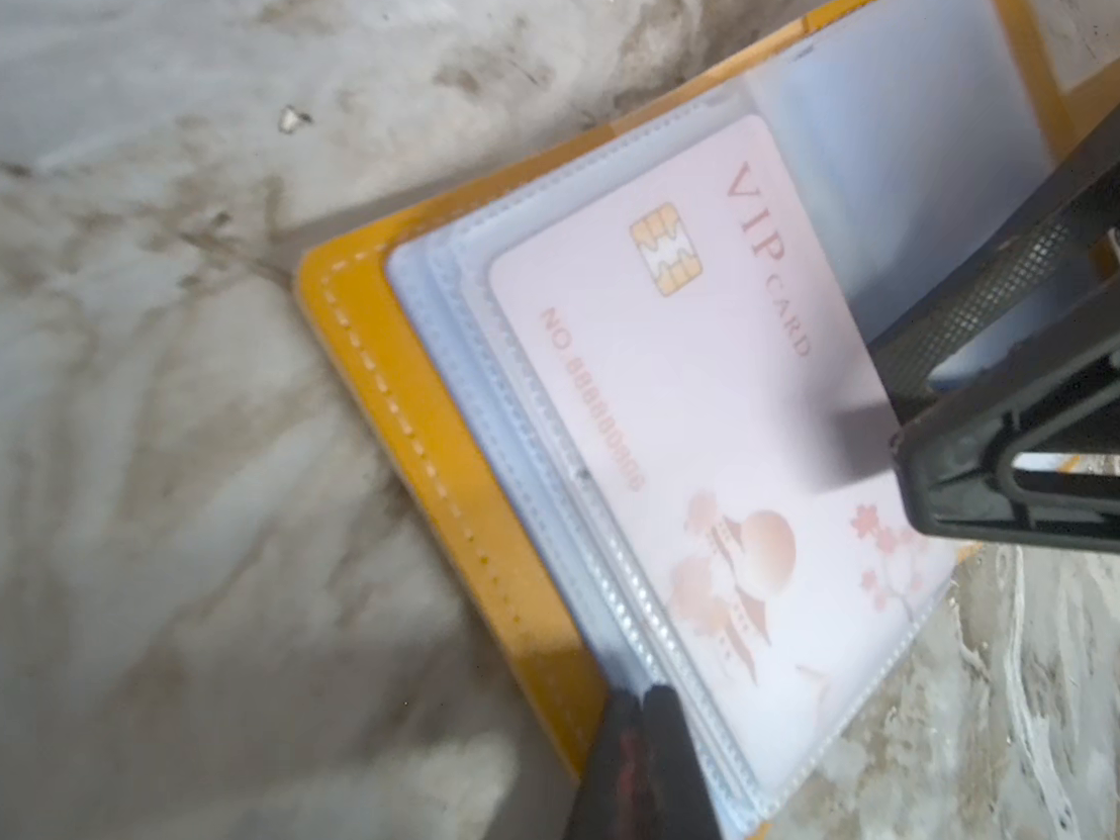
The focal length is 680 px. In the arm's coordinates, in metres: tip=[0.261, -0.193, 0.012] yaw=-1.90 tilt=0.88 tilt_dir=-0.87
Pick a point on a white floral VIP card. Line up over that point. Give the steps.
White floral VIP card: at (674, 303)
Spot straight below the gripper: (606, 731)
Gap right in the image ≈ 0.002 m
Gap up in the image ≈ 0.057 m
Image right, in the arm's axes = (cos(yaw), sin(yaw)) = (cos(-1.90), sin(-1.90)) = (-0.323, -0.946)
Image up, in the arm's axes = (-sin(yaw), cos(yaw)) = (0.946, -0.323)
Move = gap right × image right + gap up × image up = 0.002 × (-0.323, -0.946) + 0.057 × (0.946, -0.323) = (0.053, -0.020) m
Target = tip + move = (0.261, -0.193) + (0.053, -0.020) = (0.314, -0.213) m
Distance to move = √(0.053² + (-0.020)²) = 0.057 m
Already lined up (within 0.02 m)? 0.057 ≥ 0.02, so no
